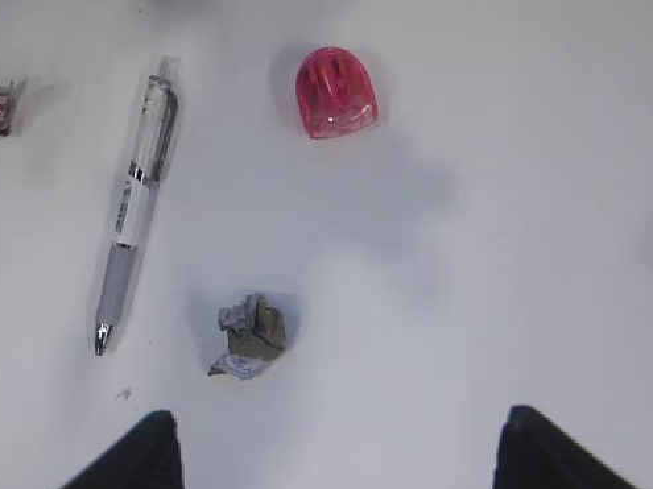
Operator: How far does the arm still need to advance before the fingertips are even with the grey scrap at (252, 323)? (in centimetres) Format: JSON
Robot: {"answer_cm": 17.2}
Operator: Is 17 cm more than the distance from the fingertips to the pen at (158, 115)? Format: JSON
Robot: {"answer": false}
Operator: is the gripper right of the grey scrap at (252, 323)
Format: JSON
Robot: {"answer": true}
